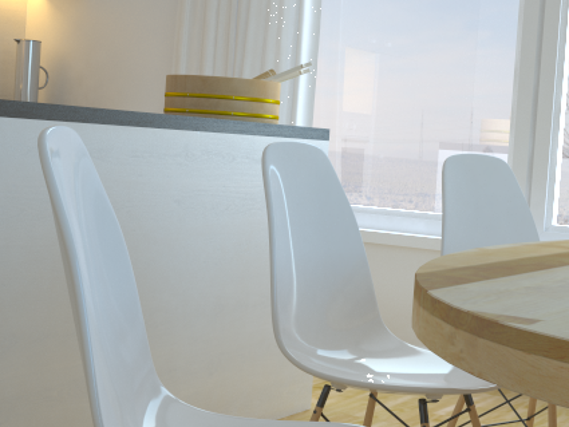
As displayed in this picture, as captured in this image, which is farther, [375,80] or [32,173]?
[375,80]

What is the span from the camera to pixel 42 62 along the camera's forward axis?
601cm

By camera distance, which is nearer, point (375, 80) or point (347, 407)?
point (347, 407)

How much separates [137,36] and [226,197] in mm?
2402

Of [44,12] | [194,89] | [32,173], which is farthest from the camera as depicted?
[44,12]

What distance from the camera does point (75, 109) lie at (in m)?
2.90

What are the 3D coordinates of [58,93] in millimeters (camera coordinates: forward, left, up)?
(5955, 1127, 602)

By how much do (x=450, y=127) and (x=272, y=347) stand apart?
5.22 feet

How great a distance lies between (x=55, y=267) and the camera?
9.47 feet

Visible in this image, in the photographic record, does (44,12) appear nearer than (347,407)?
No

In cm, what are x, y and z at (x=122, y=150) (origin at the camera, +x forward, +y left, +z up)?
(306, 42, 16)

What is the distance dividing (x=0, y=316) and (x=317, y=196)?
805 mm

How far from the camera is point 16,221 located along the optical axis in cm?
276

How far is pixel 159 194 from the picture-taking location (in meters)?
3.21

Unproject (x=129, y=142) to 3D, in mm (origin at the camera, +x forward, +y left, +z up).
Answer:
(3082, 401, 184)

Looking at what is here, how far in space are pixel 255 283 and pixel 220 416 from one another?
72.6 inches

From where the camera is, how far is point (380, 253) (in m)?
5.03

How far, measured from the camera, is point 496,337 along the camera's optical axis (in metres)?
1.24

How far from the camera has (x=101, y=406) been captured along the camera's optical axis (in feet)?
4.85

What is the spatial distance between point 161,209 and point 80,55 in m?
2.84

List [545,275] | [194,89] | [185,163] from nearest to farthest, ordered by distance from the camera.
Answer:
1. [545,275]
2. [185,163]
3. [194,89]

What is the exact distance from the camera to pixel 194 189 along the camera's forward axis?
3345mm

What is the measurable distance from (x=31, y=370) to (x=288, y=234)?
2.74ft
